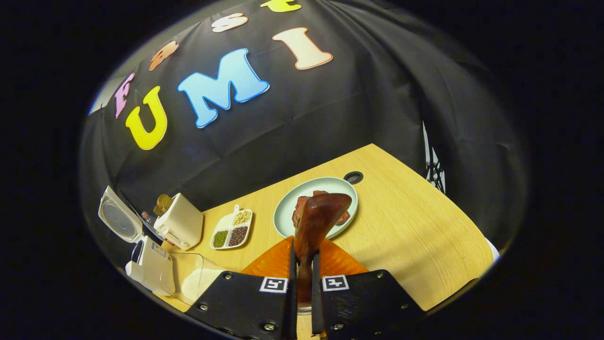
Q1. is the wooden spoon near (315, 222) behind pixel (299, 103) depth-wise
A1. no

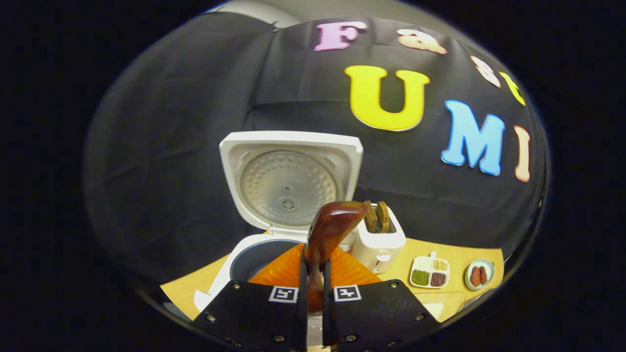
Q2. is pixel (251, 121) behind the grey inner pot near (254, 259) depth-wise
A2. yes

